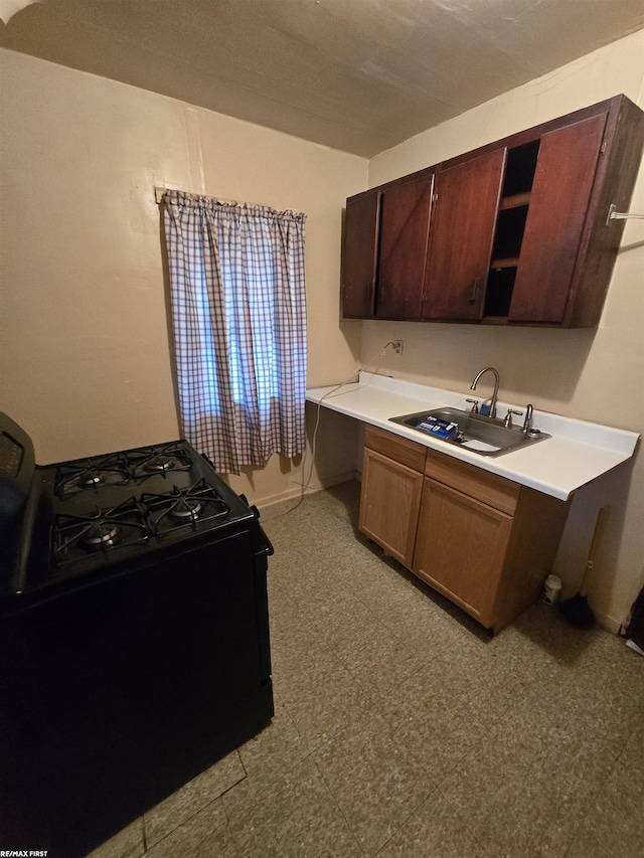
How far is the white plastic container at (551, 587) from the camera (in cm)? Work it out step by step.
Opposite edges: (556, 575), (546, 603)
True span ~ 15.2 cm
Apparent span = sqrt((556 - 546)**2 + (603 - 575)**2) = 30 px
Focal length ~ 350 px
Distance = focal length * true span / apparent span = 350 * 15.2 / 30 = 177.3 cm
